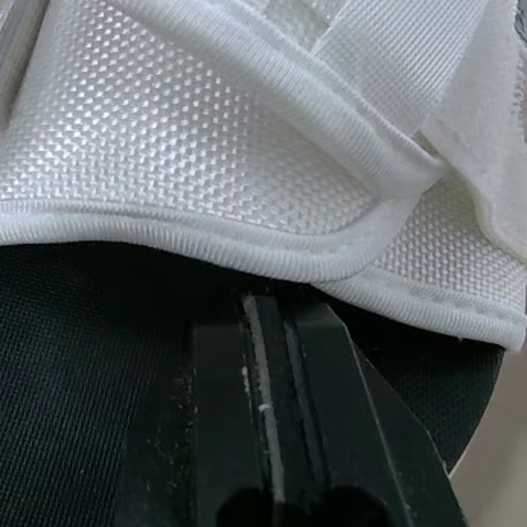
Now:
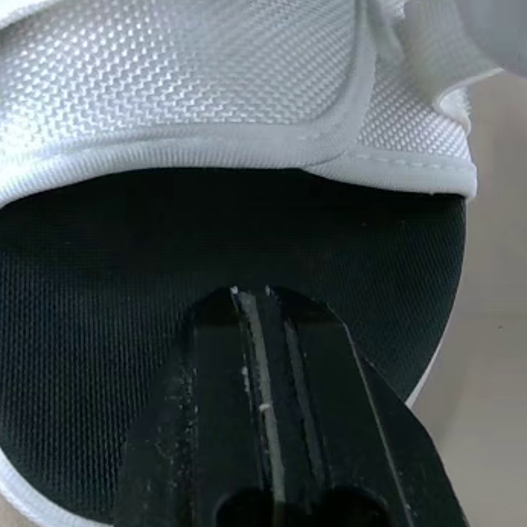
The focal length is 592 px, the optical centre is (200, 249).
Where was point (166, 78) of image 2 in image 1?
moved
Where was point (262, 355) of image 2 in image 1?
on the gripper
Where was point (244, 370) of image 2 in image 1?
on the gripper
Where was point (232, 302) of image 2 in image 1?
on the gripper
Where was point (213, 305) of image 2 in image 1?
on the gripper
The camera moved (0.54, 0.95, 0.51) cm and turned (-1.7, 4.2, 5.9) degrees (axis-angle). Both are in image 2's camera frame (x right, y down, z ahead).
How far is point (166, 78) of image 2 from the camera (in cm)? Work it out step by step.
In image 1: it moved, so can't triangulate
Depth ≈ 8.8 cm
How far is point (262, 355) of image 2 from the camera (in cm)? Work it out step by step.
In image 1: it moves with the camera, so can't triangulate
Depth ≈ 6.7 cm
